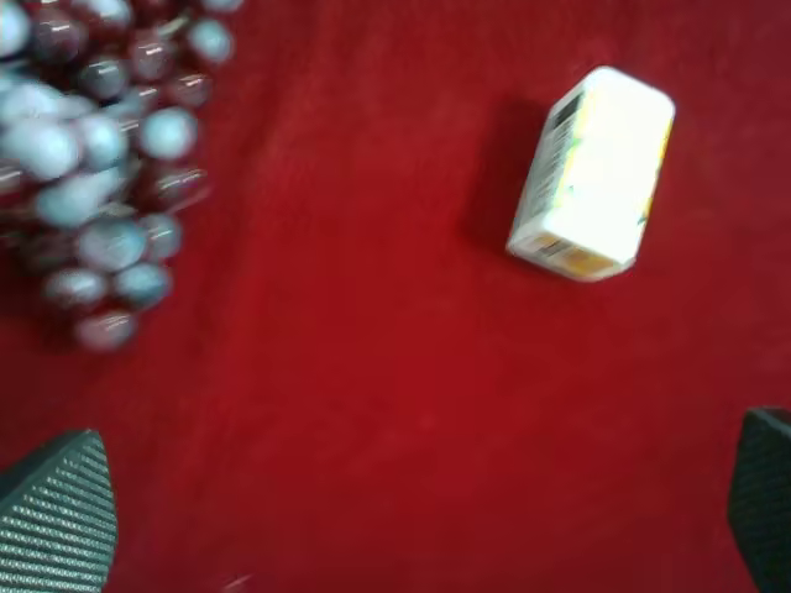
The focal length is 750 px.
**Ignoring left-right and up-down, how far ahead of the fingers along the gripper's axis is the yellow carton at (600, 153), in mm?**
211 millimetres ahead.

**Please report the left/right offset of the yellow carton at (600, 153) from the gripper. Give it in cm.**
8 centimetres right, more or less.

